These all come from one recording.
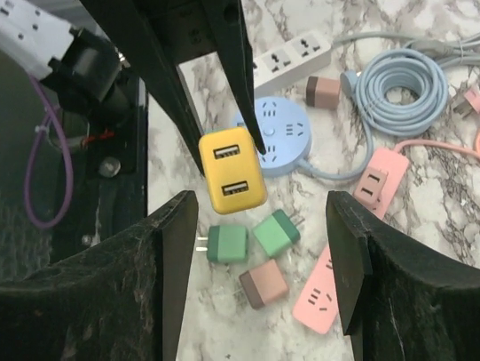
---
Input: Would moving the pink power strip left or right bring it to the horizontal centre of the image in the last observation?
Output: left
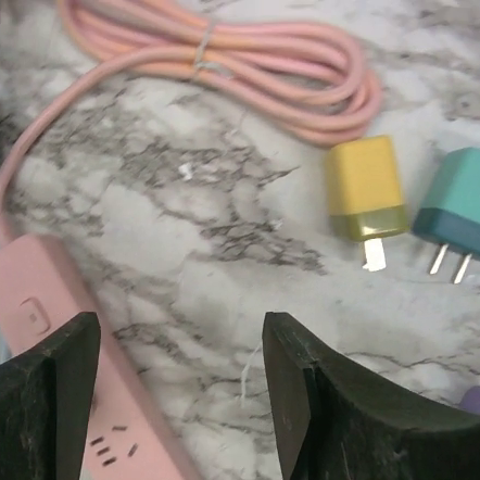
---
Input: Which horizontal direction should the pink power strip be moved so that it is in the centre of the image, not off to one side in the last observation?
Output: right
